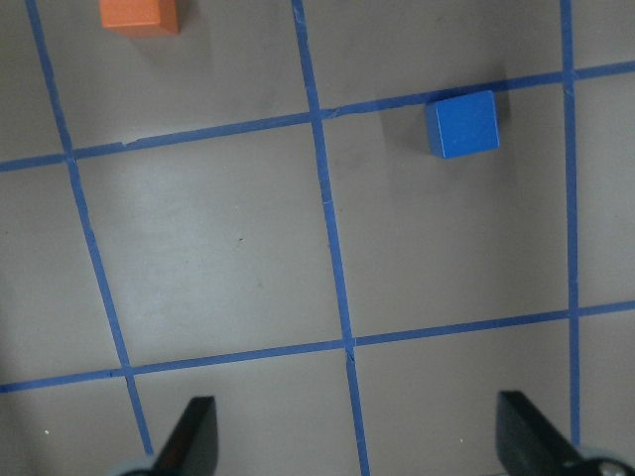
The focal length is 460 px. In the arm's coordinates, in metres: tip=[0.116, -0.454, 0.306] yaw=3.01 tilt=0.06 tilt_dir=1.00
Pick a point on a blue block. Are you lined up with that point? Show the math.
Blue block: pixel (461, 123)
Going straight down, the gripper lands at: (339, 243)
Offset right in the picture ~ 0.104 m
Offset up in the picture ~ 0.114 m
Picture right, in the arm's axes = (cos(yaw), sin(yaw)) = (cos(3.01), sin(3.01)) = (-0.991, 0.131)
Picture up, in the arm's axes = (-sin(yaw), cos(yaw)) = (-0.131, -0.991)
Move = offset right * picture right + offset up * picture up = 0.104 * (-0.991, 0.131) + 0.114 * (-0.131, -0.991) = (-0.118, -0.099) m
New position = tip + move = (0.116, -0.454) + (-0.118, -0.099) = (-0.002, -0.553) m
Length of the move = sqrt((-0.118)**2 + (-0.099)**2) = 0.154 m
Lined up (within 0.02 m)? 0.154 >= 0.02, so no
